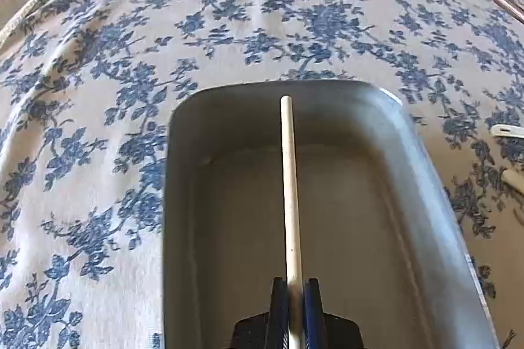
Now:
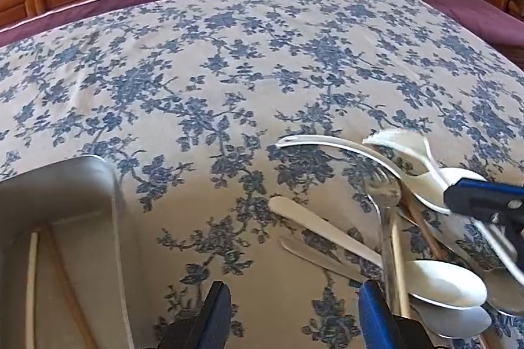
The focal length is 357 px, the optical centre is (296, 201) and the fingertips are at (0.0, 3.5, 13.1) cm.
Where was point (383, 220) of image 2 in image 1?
out of view
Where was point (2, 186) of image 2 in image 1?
[231, 90]
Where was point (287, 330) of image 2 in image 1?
out of view
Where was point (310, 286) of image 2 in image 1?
out of view
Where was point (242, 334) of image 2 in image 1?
[494, 295]
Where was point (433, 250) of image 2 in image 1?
out of view
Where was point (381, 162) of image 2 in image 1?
out of view
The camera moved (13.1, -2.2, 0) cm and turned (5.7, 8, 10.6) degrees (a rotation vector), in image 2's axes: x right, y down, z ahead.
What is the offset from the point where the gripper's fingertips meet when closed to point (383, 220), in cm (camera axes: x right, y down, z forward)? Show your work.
Match in image 1: out of view, so can't triangulate
Depth: about 24.8 cm
Right of the camera: about 6.2 cm
Down from the camera: about 1.4 cm
From the fingertips = (right, down, depth) - fingertips = (6.2, 1.4, 24.8) - (0.0, 3.5, 13.1) = (6.2, -2.1, 11.7) cm
Between the fingers? no
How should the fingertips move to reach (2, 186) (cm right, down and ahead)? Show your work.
Match in image 1: (231, 90)
Lens distortion: too large to triangulate
Depth: about 17.9 cm
Right of the camera: about -19.7 cm
Down from the camera: about -1.0 cm
From the fingertips = (right, down, depth) - fingertips = (-19.7, -1.0, 17.9) - (0.0, 3.5, 13.1) = (-19.7, -4.5, 4.8) cm
Between the fingers? no
